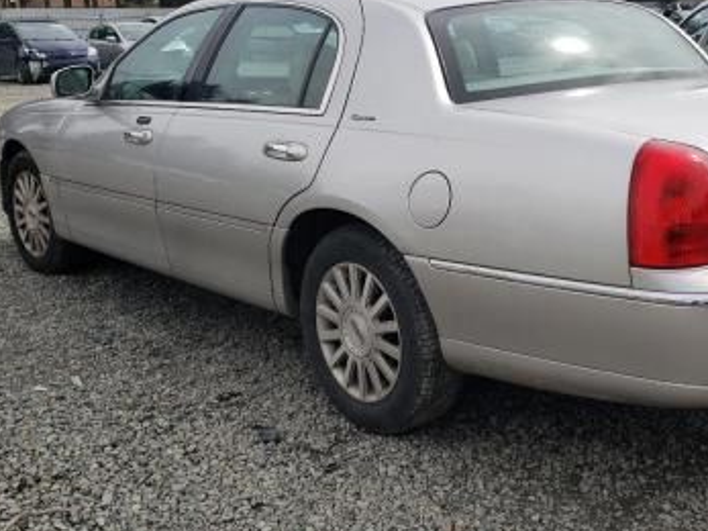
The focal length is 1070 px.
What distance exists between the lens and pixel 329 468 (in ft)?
11.5

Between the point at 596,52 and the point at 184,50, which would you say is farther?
the point at 184,50

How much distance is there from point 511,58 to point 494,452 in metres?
1.35

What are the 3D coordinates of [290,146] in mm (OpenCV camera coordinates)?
(-226, -432, 3878)

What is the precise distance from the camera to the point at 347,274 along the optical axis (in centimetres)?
371

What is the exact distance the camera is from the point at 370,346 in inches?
144

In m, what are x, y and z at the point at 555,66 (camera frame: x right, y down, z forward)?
(0.71, -0.70, 3.67)

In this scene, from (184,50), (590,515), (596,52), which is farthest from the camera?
(184,50)

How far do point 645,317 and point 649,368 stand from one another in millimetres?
151

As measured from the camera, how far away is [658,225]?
2.80 meters

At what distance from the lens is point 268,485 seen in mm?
3436

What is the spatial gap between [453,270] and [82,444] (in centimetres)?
149

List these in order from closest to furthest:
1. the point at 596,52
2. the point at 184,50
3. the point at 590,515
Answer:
the point at 590,515 → the point at 596,52 → the point at 184,50

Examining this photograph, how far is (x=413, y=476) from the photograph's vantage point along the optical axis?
135 inches

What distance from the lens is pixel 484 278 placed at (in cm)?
315

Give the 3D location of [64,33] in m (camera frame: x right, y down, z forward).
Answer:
(-6.77, -5.45, 25.55)

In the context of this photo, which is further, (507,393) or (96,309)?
(96,309)

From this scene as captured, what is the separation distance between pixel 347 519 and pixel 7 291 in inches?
131

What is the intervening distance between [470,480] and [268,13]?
2104mm

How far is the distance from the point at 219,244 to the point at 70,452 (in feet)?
3.29

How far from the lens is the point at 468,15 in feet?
12.6

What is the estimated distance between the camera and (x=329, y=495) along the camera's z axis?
3335mm

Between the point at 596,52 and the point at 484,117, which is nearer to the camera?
the point at 484,117
